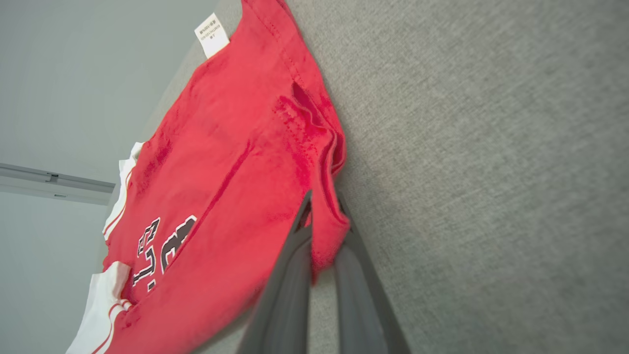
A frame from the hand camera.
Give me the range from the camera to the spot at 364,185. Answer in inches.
4.3in
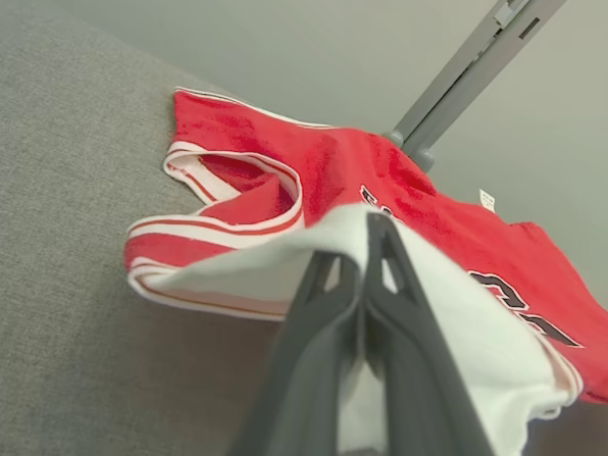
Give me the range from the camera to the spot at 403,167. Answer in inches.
16.4in
